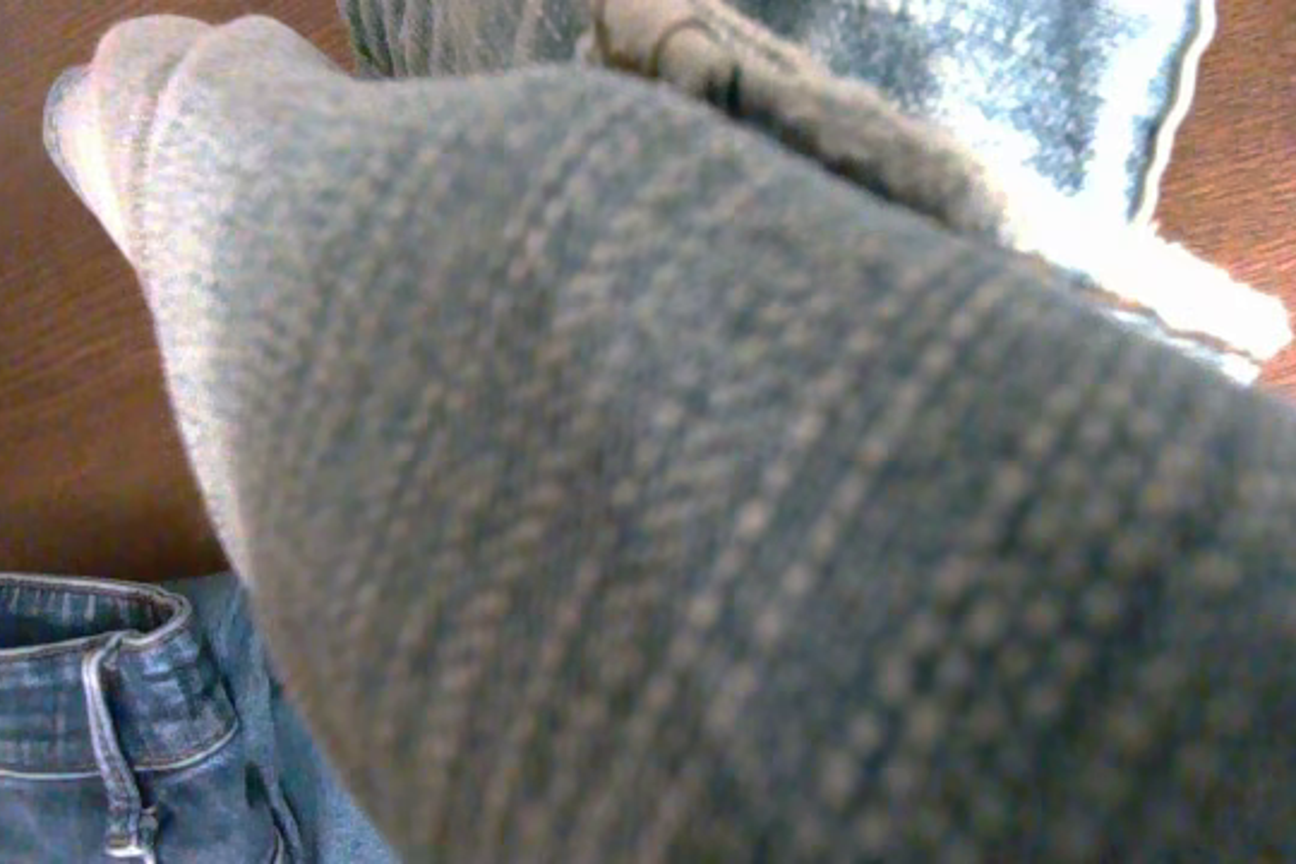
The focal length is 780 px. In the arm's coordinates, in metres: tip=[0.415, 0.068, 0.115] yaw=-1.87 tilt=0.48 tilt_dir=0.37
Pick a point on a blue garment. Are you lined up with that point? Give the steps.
Blue garment: pixel (145, 759)
Going straight down, the gripper lands at: (870, 522)
Error right in the image ≈ -0.194 m
Error up in the image ≈ -0.071 m
Image right, in the arm's axes = (cos(yaw), sin(yaw)) = (cos(-1.87), sin(-1.87)) = (-0.295, -0.956)
Image up, in the arm's axes = (-sin(yaw), cos(yaw)) = (0.956, -0.295)
Move = error right × image right + error up × image up = -0.194 × (-0.295, -0.956) + (-0.071) × (0.956, -0.295) = (-0.011, 0.206) m
Target = tip + move = (0.415, 0.068) + (-0.011, 0.206) = (0.404, 0.274) m
Distance to move = √((-0.011)² + 0.206²) = 0.206 m
Lined up (within 0.02 m)? 0.206 ≥ 0.02, so no
